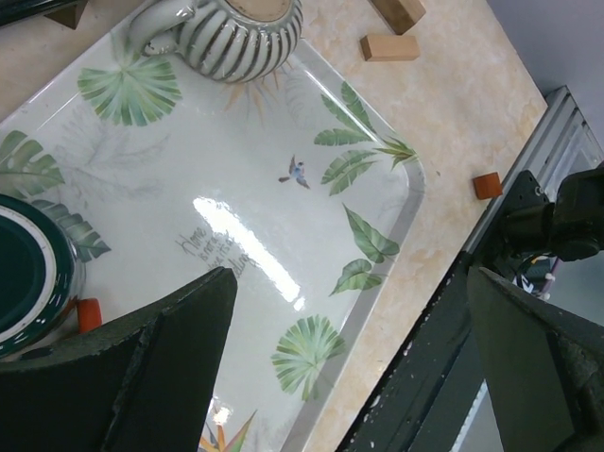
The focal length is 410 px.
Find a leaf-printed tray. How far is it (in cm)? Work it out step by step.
Position in the image: (194, 174)
Edge pixels: (104, 37), (347, 353)
Span in pixels = √((347 − 104)² + (353 − 37)²) = 399 px
Actual span ≈ 31.9 cm
Depth = focal length × actual span ÷ span in pixels = 410 × 31.9 ÷ 399 = 32.8 cm
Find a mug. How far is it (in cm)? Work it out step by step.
Position in the image: (232, 36)
Edge pixels: (129, 41), (297, 41)
Span in pixels = 297 − 129 = 168 px
Actual span ≈ 12.0 cm
Depth = focal length × actual span ÷ span in pixels = 410 × 12.0 ÷ 168 = 29.3 cm
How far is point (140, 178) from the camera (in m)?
0.303
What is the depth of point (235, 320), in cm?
32.8
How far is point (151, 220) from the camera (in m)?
0.303
